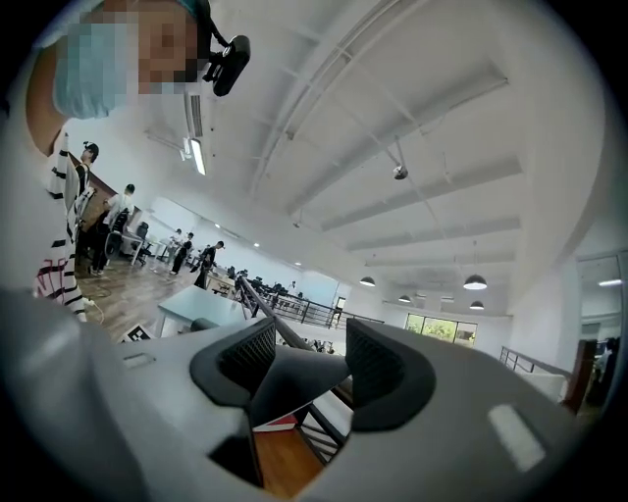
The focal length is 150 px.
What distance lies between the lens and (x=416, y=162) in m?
2.072

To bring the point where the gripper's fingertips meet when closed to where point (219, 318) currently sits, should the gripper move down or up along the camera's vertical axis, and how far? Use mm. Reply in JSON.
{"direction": "down", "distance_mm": 655}

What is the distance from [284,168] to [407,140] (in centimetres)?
258.9

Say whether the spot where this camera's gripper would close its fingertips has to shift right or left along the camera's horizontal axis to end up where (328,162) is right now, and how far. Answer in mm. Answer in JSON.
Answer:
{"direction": "right", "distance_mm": 346}

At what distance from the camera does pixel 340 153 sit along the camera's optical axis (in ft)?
8.215

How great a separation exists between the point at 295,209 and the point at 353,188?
1.959 metres

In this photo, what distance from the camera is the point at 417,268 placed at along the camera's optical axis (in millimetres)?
4767

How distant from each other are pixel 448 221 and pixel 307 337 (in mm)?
5801

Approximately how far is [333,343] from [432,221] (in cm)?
563.7

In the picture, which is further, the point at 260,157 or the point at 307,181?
the point at 307,181

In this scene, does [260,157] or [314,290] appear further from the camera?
[314,290]

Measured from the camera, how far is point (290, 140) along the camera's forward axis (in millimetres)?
2272

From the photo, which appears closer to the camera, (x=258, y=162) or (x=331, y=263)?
(x=258, y=162)

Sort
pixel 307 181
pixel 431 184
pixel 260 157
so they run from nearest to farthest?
pixel 431 184 → pixel 260 157 → pixel 307 181

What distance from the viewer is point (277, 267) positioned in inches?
243.90

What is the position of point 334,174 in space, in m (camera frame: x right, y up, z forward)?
(0.493, 1.584, 3.037)

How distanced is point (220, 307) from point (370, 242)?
4816 millimetres

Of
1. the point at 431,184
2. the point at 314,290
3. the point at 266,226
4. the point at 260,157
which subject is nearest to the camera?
the point at 431,184

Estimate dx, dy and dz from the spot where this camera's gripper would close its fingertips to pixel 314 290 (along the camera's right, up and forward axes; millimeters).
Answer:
(125, -1744, 5750)

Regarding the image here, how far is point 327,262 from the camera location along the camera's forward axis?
5.549 m

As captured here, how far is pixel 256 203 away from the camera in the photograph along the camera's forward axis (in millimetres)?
4679

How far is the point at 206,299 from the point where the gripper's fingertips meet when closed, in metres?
2.023

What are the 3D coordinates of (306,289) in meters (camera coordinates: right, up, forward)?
(-0.198, -1.744, 5.817)

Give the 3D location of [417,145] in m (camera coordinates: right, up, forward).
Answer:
(1.686, 1.607, 1.792)

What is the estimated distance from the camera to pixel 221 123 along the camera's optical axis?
2121mm

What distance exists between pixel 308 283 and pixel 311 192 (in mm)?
3592

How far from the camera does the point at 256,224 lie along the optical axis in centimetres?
471.6
